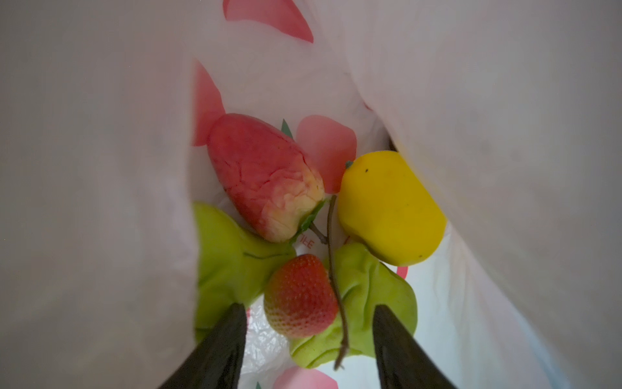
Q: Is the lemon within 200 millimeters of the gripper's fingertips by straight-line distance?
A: yep
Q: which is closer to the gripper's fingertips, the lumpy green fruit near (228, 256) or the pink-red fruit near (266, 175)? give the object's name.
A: lumpy green fruit
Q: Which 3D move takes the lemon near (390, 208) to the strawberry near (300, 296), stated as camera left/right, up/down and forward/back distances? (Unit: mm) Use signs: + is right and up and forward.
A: -56, -39, -29
